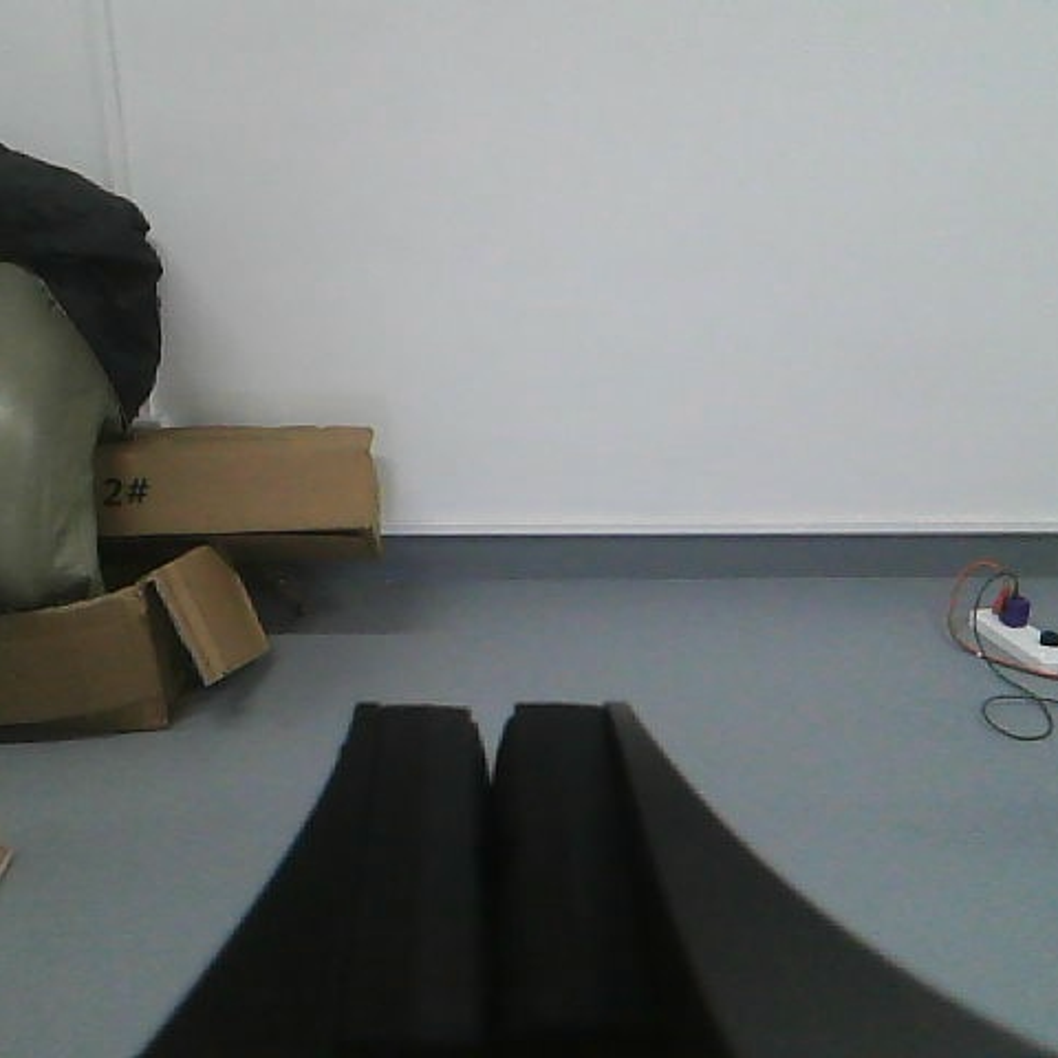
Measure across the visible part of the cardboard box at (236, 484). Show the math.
Actual size ≈ 25.0 cm
Endpoints: (236, 429), (238, 561)
Size in the image = √((238 - 236)² + (561 - 429)²) = 132 px
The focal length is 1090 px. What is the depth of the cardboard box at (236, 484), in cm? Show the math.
Depth = focal length × actual size / size in the image = 1090 × 25.0 / 132 = 206.4 cm
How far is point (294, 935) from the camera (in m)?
0.085
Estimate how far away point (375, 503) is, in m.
1.929
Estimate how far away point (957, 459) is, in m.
2.197
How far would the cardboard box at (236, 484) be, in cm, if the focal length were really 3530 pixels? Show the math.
Depth = focal length × actual size / size in the image = 3530 × 25.0 / 132 = 668.6 cm
